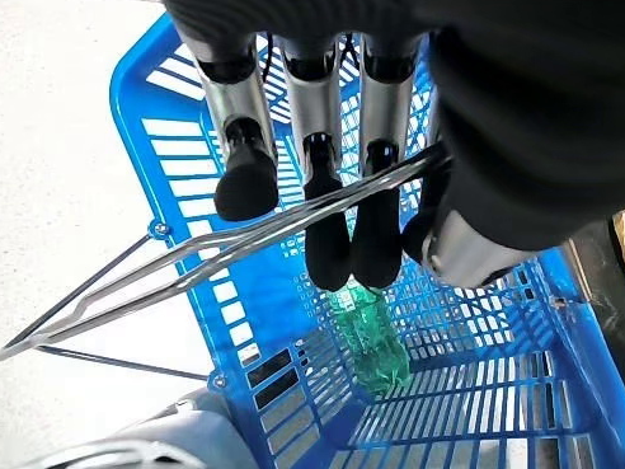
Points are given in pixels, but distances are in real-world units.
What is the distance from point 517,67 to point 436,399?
381 millimetres

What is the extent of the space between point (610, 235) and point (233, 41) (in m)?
0.72

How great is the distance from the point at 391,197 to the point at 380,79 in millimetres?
36

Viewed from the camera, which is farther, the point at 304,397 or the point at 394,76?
the point at 304,397

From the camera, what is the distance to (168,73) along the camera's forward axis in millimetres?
325

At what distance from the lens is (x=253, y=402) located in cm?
30.0

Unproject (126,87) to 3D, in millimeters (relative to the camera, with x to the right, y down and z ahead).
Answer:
(-140, -110, 310)

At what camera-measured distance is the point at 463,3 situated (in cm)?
5.4

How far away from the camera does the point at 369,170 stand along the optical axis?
144 millimetres

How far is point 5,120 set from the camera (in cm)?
49.1

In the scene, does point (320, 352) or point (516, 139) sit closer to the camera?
point (516, 139)

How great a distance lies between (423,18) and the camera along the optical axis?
6.3 cm

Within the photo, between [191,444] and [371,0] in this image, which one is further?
[191,444]

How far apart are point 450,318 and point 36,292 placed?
457mm

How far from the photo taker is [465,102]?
0.210 ft

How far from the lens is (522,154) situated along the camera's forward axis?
62mm

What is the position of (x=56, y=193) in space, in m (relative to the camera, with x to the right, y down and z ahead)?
(-0.304, -0.048, 0.482)
